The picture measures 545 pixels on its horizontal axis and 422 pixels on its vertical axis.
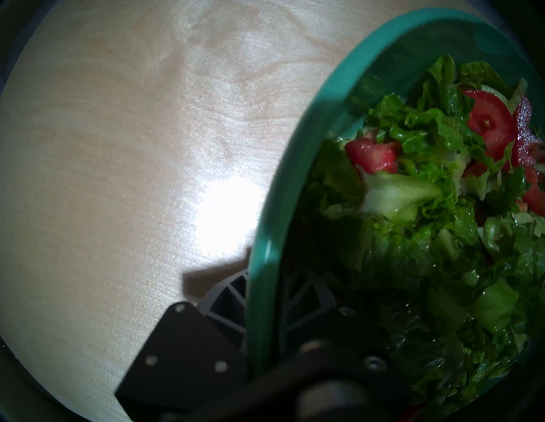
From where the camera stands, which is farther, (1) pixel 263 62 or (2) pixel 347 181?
(1) pixel 263 62

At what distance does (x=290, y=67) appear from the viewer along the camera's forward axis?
0.404ft

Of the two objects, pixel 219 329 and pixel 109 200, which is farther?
pixel 109 200

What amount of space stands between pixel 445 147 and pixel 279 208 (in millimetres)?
72

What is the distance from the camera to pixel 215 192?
4.99 inches

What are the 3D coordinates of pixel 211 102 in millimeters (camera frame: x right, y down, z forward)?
(-35, -67, 125)

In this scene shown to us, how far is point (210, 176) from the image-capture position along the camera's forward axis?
0.415ft

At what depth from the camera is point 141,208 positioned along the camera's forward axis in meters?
0.128

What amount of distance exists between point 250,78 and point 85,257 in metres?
0.168

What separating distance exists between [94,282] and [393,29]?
0.215 meters

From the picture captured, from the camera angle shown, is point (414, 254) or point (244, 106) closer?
point (414, 254)

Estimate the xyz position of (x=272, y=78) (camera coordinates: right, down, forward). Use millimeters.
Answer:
(3, -82, 124)

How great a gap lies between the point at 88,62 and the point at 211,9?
10.6 cm

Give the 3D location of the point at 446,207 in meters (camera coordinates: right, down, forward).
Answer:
(0.074, -0.001, 0.076)

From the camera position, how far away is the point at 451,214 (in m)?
0.077

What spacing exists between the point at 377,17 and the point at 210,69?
12.8 cm

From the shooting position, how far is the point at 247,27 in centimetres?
12.2

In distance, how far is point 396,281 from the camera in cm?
7.3

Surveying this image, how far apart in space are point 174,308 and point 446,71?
155 millimetres

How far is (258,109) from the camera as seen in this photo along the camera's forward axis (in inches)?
4.90

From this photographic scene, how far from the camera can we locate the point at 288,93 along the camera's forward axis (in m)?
0.124
